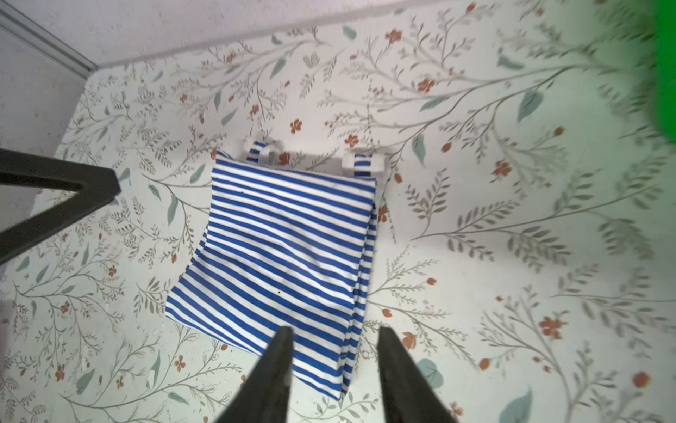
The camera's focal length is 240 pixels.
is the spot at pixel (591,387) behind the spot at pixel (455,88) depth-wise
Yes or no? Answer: no
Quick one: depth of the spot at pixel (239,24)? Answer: 0.373 meters
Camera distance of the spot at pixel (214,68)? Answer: 0.357 meters
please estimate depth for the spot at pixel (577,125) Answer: 0.190 meters
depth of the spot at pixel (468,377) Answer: 0.171 meters
